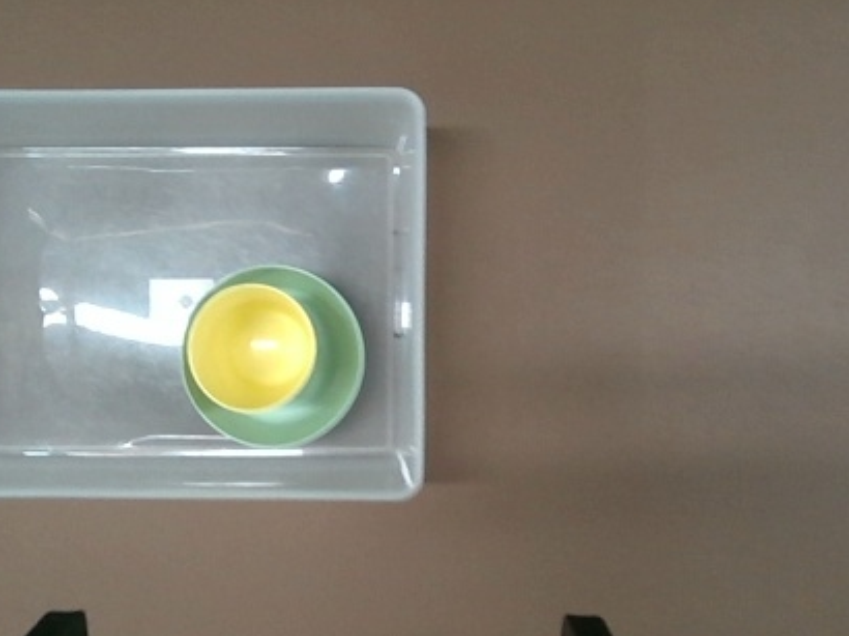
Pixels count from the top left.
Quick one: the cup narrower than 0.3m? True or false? true
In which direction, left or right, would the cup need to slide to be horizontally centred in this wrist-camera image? right
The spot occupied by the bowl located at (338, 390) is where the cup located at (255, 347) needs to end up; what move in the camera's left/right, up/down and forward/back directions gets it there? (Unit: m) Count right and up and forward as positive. [0.051, -0.028, 0.028]
